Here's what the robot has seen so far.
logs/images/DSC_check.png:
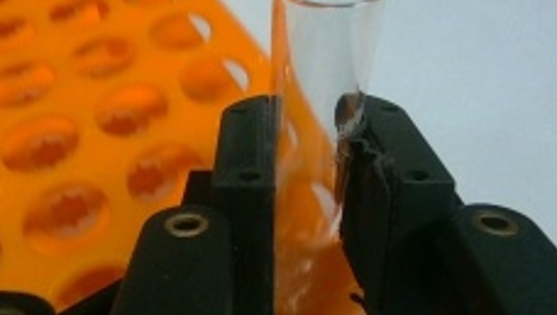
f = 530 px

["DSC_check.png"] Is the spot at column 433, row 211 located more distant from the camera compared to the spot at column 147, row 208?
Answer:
Nope.
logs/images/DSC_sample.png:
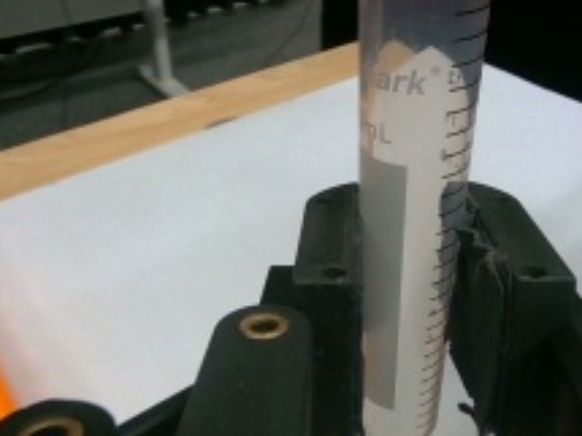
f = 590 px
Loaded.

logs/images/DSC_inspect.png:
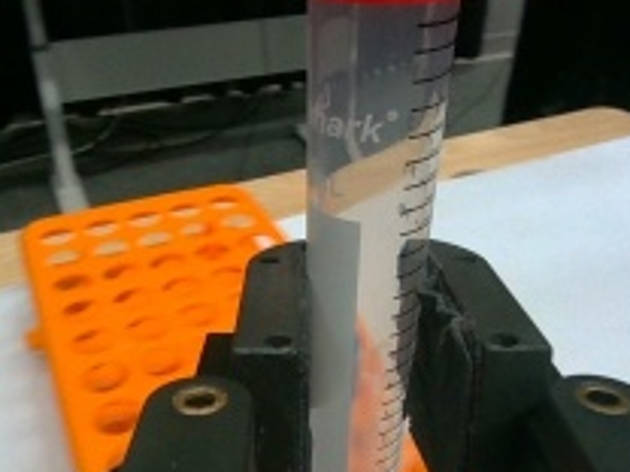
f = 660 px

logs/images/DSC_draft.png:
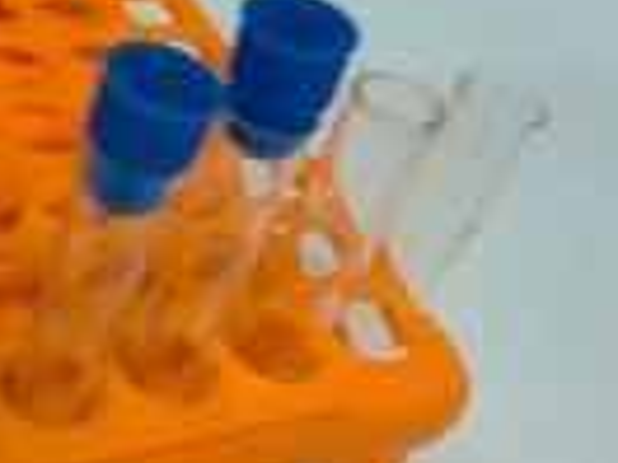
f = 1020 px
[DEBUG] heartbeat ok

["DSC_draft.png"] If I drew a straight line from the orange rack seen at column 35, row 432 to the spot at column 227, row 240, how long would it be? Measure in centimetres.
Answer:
4.5 centimeters.
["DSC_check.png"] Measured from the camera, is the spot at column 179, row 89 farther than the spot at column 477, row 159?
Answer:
Nope.
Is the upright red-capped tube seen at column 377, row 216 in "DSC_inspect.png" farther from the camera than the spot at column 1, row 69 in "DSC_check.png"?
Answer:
Nope.
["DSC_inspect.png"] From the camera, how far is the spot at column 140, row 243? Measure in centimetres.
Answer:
33.2 centimeters.
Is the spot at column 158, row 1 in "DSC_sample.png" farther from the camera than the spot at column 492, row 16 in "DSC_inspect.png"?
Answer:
Nope.
